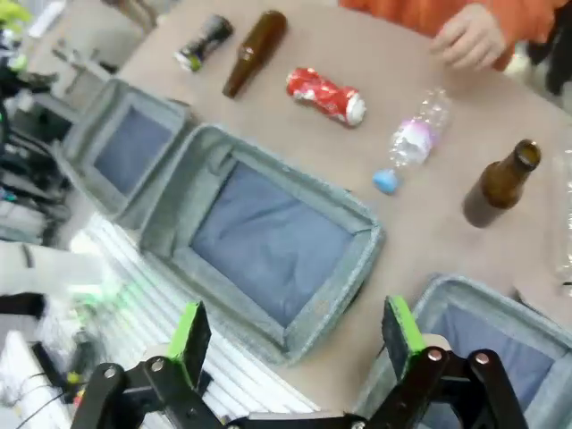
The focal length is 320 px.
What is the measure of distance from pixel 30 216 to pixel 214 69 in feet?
7.200

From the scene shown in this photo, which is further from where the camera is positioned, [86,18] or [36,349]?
[86,18]

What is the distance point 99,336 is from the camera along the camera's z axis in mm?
711

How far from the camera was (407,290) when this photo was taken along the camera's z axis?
404 millimetres

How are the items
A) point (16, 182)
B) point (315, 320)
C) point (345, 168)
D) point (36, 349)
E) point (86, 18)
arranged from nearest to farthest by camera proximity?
point (315, 320) < point (345, 168) < point (36, 349) < point (86, 18) < point (16, 182)

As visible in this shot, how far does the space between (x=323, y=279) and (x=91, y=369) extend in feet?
2.312

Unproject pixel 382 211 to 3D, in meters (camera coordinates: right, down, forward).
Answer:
(0.134, -0.013, 0.438)

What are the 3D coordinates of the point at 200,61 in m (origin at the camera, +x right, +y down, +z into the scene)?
(-0.180, -0.335, 0.609)

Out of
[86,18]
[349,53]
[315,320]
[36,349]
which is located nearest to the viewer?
[315,320]

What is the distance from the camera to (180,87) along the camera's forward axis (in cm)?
62.3

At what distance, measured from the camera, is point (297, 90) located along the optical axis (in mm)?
480

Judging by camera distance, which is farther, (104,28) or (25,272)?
(104,28)

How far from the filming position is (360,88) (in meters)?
0.492

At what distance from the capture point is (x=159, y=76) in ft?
2.152

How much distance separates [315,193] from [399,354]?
334 millimetres

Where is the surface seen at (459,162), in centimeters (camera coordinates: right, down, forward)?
(24.9, -8.5, 41.7)

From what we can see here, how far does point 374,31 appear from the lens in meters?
0.510

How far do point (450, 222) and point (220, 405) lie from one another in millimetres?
557

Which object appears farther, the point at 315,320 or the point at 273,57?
the point at 273,57

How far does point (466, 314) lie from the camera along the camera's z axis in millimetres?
365

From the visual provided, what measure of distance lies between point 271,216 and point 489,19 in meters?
0.424

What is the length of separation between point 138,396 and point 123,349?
74.3 centimetres

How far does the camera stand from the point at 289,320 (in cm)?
43.7
